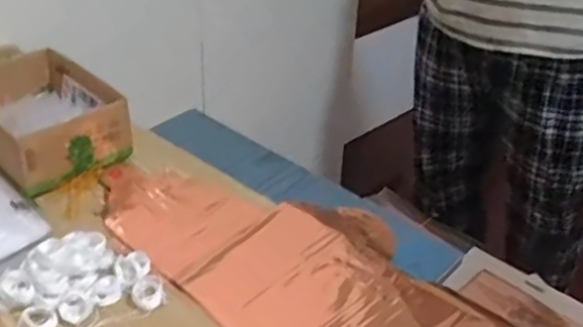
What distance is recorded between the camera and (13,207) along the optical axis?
0.615 meters

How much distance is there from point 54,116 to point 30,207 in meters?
0.160

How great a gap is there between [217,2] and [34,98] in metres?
0.695

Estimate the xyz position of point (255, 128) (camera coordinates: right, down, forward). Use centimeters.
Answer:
(-8.4, -8.2, 149.8)

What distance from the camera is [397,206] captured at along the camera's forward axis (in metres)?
1.033

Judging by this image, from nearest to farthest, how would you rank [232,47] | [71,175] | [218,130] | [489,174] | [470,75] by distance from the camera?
[71,175], [218,130], [470,75], [489,174], [232,47]

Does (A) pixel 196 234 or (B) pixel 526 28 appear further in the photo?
(B) pixel 526 28

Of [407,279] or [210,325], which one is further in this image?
[407,279]

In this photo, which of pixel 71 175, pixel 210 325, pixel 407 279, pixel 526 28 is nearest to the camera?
pixel 210 325

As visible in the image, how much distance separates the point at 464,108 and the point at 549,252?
0.379m

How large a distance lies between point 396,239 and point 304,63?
918mm

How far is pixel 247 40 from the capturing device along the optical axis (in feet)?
4.577

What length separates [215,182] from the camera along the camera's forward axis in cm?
67.4

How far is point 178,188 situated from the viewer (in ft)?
2.168

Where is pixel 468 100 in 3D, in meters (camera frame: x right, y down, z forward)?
(0.323, -0.115, 1.171)

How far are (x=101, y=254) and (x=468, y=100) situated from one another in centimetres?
80.6

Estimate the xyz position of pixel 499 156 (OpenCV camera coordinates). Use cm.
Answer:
(39.1, -1.2, 120.6)

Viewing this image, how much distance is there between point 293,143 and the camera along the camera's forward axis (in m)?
1.547

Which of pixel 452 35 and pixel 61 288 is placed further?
pixel 452 35

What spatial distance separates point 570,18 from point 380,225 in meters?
0.581

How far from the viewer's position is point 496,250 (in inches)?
54.10

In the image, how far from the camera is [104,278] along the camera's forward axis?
541 mm

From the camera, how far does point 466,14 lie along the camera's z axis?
1.054 m
